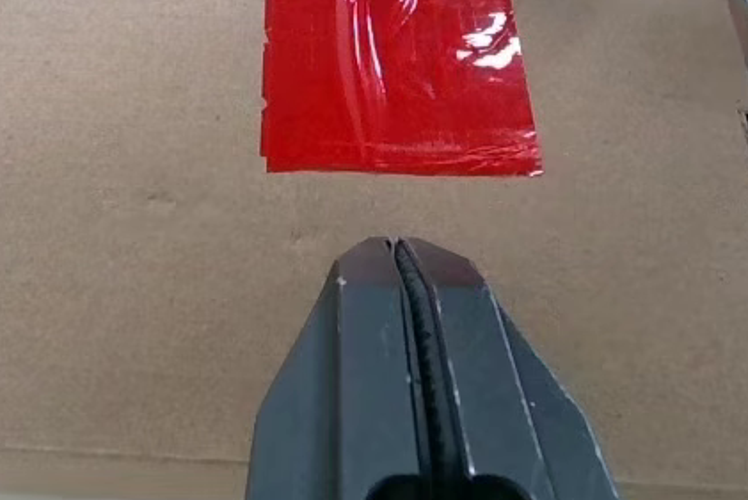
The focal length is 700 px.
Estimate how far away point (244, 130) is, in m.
0.116
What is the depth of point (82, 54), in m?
0.124
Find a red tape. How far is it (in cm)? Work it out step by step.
Location: (391, 70)
Endpoints: (263, 70), (524, 76)
Span in the image = sqrt((524 - 263)**2 + (76 - 70)**2) = 261 px
Real span ~ 4.7 cm
Distance = focal length * real span / span in the image = 700 * 4.7 / 261 = 12.6 cm
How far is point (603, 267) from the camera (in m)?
0.107
